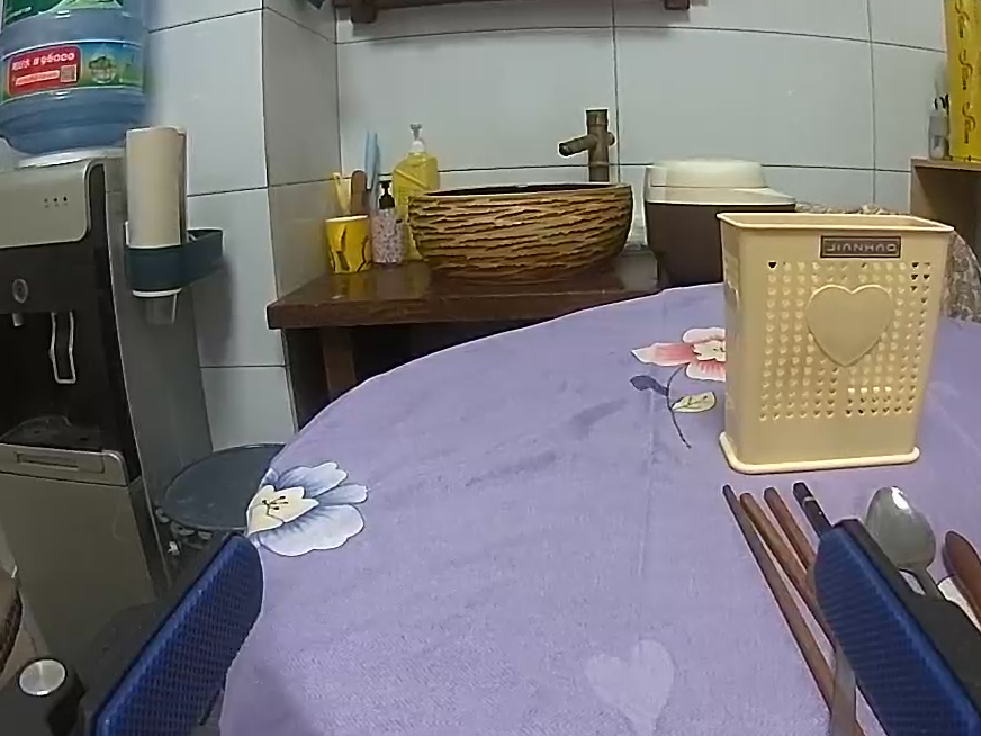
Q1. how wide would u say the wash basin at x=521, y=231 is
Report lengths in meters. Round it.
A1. 0.14 meters

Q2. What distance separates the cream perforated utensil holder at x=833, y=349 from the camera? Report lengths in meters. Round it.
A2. 0.38 meters

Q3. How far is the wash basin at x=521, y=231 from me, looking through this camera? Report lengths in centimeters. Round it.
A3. 102 centimeters

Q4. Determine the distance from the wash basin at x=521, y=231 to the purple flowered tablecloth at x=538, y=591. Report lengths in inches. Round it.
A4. 30 inches

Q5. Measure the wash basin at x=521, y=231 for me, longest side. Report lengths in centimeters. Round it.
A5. 35 centimeters

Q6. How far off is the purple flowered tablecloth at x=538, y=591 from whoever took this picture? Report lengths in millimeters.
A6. 305 millimeters

